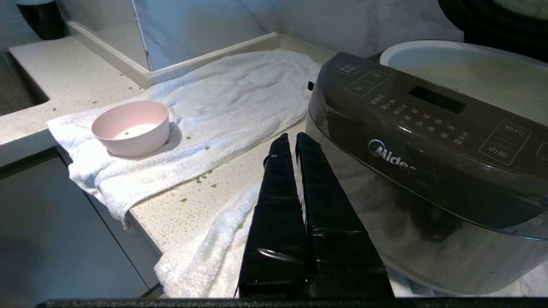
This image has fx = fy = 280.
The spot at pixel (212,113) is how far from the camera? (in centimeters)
Roughly 53.7 cm.
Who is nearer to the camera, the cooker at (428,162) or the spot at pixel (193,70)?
The cooker at (428,162).
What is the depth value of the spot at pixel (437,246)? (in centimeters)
Roughly 22.6 cm.
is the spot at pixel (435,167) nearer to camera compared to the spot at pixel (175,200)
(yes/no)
Yes.
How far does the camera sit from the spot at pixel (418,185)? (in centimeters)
Roughly 20.2 cm.
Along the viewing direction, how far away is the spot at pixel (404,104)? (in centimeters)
Roughly 22.2 cm.
